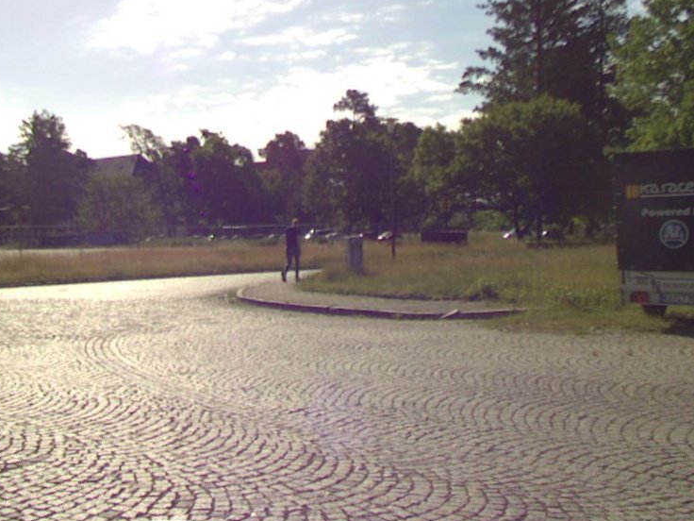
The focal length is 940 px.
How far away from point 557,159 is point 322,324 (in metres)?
61.1

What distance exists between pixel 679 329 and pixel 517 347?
2.61 metres

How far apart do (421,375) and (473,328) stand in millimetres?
3523

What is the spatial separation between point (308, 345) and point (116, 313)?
6.45m

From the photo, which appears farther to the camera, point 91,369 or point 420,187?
point 420,187

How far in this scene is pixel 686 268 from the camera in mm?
13167

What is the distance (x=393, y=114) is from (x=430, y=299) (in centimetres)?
1746

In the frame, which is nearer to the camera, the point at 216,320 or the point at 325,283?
the point at 216,320

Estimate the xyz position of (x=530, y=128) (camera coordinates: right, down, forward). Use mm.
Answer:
(13081, -9384, 71474)

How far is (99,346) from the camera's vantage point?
11540mm

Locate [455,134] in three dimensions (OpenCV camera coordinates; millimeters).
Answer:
(8291, -9650, 76113)

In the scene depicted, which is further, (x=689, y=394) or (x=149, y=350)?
(x=149, y=350)

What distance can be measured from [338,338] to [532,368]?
10.4 feet

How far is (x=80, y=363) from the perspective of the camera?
9.84 meters

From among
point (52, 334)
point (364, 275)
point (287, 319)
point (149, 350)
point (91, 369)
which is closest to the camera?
point (91, 369)

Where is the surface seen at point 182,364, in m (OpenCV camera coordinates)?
(-1.73, 1.06, 9.73)

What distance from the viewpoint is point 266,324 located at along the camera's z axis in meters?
14.0

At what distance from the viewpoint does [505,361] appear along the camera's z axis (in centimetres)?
967

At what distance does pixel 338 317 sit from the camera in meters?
14.8

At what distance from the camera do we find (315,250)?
151 ft

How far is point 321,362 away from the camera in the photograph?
32.4ft

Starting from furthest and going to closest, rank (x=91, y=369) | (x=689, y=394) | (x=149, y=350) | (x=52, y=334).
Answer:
1. (x=52, y=334)
2. (x=149, y=350)
3. (x=91, y=369)
4. (x=689, y=394)

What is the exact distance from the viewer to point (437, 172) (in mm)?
75865
